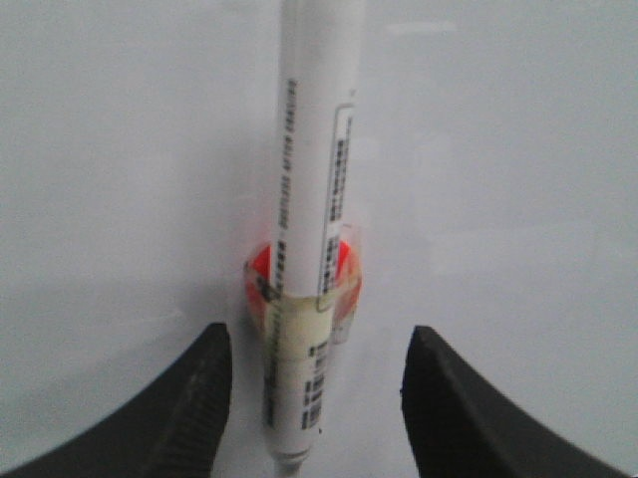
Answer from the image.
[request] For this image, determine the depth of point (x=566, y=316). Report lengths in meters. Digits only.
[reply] 0.169
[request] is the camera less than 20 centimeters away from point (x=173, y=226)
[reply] Yes.
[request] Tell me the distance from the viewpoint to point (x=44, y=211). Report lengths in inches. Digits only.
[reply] 4.8
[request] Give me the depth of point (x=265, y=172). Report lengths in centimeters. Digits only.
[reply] 13.0
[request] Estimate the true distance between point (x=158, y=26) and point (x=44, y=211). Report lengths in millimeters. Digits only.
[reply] 53
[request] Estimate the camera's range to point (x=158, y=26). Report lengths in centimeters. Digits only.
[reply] 11.3
